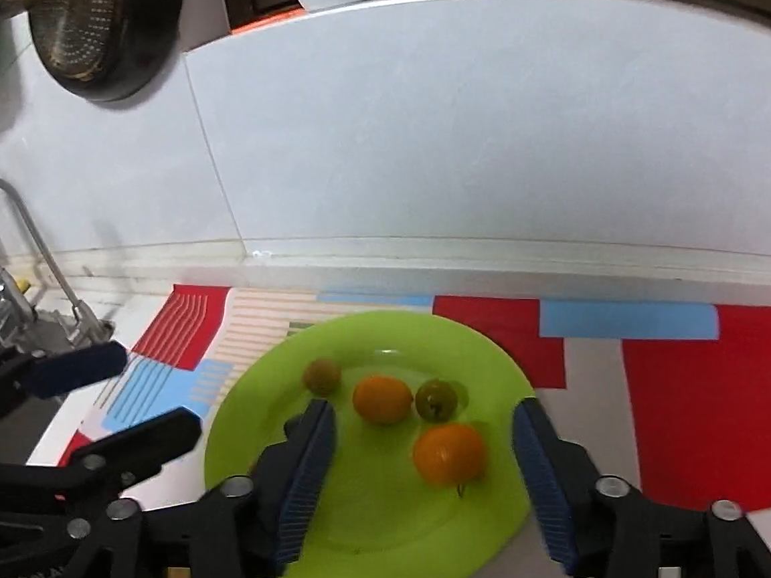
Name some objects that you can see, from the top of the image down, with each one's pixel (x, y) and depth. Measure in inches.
yellow-green fruit: [322, 376]; 10.8 in
orange tomato: [378, 399]; 9.7 in
yellow-green fruit: [436, 401]; 9.6 in
orange tomato: [446, 455]; 8.1 in

